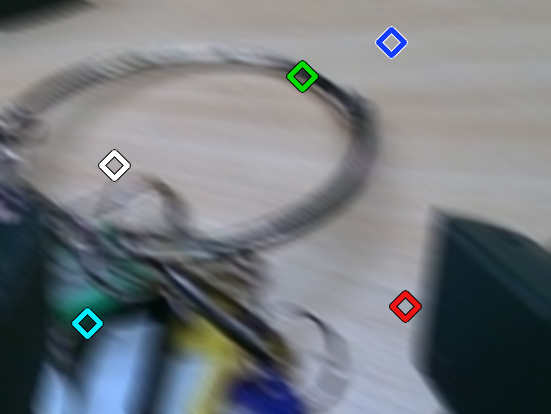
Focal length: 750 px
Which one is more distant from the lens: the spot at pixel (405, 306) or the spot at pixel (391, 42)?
the spot at pixel (391, 42)

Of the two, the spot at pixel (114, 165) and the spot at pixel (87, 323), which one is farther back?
the spot at pixel (114, 165)

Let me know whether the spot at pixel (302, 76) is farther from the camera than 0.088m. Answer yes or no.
yes

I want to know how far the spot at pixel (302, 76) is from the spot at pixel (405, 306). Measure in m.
0.072m

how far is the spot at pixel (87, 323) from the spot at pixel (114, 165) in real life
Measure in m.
0.050m

